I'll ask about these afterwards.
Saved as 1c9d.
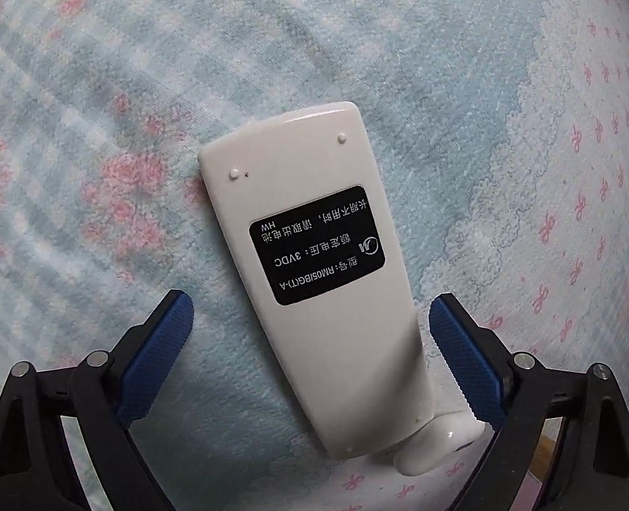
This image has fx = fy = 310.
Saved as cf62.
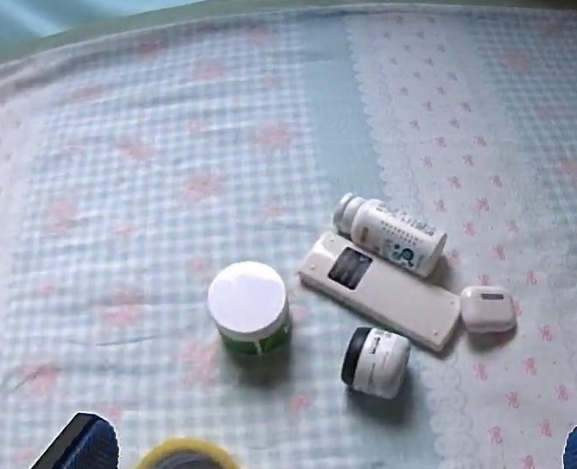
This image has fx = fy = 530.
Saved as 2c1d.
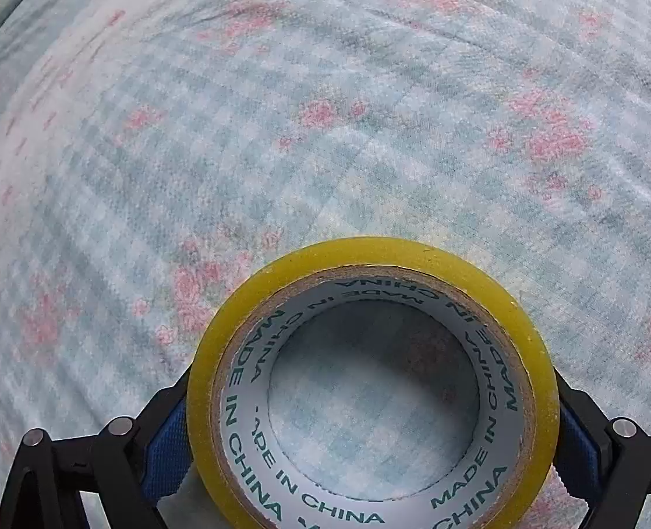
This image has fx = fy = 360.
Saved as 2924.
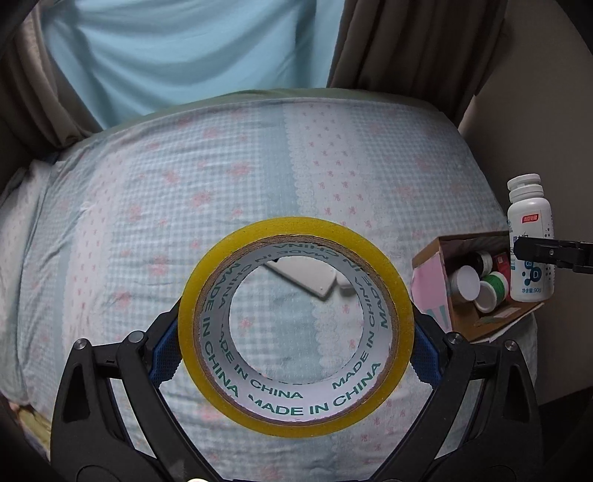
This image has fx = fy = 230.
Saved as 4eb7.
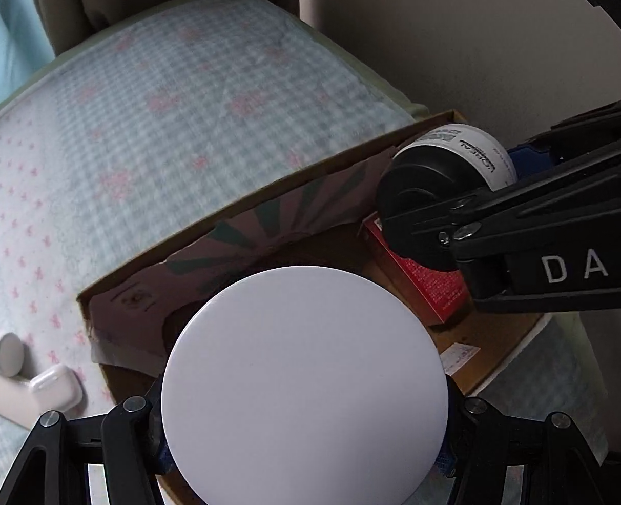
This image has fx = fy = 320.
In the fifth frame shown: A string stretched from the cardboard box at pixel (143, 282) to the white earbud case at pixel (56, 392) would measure 17.1 centimeters.
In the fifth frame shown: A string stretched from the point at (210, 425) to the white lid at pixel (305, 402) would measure 2.2 centimeters.
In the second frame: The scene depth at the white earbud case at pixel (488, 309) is 45.5 centimeters.
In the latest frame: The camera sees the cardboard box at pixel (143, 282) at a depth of 18.8 centimeters.
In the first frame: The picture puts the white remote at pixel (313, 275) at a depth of 9.1 centimeters.
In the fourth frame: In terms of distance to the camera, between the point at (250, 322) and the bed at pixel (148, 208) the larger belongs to the bed at pixel (148, 208).
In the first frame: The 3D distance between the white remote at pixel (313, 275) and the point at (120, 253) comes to 6.4 centimeters.
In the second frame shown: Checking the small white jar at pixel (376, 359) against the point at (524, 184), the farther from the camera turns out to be the point at (524, 184).
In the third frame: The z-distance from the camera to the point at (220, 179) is 14.4 centimeters.
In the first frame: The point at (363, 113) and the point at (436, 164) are 3.3 centimeters apart.
